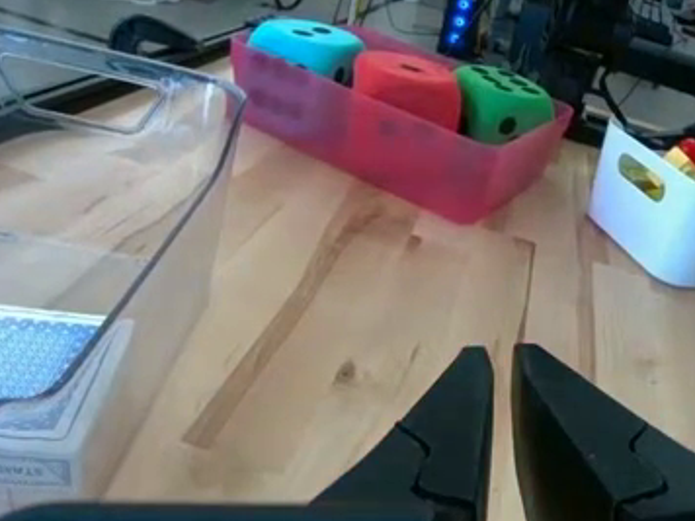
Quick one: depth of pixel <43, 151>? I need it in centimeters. 45 centimeters
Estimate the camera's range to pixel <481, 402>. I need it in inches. 3 inches
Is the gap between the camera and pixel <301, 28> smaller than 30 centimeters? no
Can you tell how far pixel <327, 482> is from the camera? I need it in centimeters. 26 centimeters
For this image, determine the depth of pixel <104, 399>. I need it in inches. 9 inches
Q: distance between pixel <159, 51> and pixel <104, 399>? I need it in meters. 0.47 meters
